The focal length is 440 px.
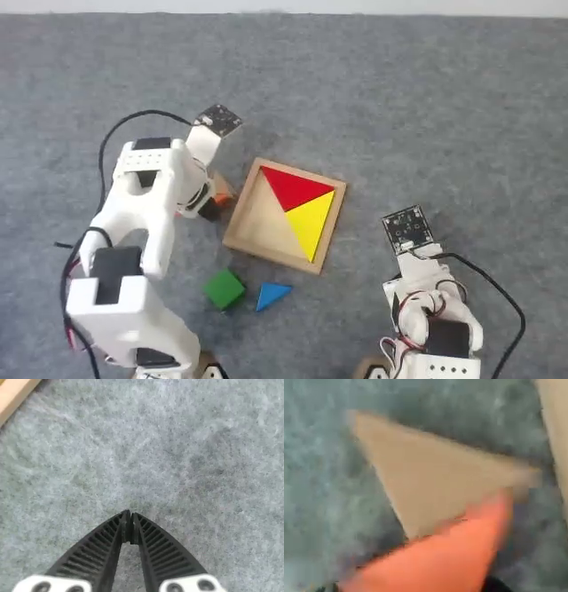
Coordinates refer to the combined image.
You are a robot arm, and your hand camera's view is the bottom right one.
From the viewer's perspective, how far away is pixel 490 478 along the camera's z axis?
11.1cm

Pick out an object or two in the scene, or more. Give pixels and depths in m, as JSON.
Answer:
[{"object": "tan triangle", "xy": [431, 471], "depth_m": 0.111}]

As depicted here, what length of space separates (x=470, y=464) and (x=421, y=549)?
24mm

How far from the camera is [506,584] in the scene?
0.123m

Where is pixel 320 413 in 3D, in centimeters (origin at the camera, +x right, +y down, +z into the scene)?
(-2.6, -1.8, 11.0)

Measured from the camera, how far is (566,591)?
0.408ft

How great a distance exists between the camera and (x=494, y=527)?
0.359ft

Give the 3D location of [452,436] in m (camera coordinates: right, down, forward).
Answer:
(0.006, -0.012, 0.112)

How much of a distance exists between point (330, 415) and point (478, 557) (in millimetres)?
51

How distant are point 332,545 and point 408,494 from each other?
0.026 meters

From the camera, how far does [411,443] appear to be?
0.360 ft

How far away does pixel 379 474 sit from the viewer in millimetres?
113

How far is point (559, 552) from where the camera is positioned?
0.121 m

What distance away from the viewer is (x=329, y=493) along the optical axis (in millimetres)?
115

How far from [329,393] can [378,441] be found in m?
0.016
